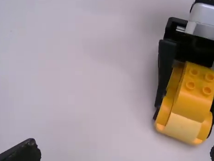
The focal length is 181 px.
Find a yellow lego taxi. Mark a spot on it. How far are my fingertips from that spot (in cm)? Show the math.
Where the fingertips would meet: pixel (124, 149), depth ≈ 9.5 cm
Yellow lego taxi: pixel (192, 93), depth ≈ 17.9 cm
Forward = object depth − fingertip depth = 17.9 − 9.5 = 8.4 cm
Right of the fingertips ≈ 6.8 cm
Down from the fingertips ≈ -2.5 cm
Straight-line distance = √(forward² + right² + down²) = √(8.4² + 6.8² + (-2.5)²) = 11.1 cm
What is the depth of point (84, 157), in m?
0.20
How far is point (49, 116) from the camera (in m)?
0.23
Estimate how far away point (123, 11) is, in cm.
32.5
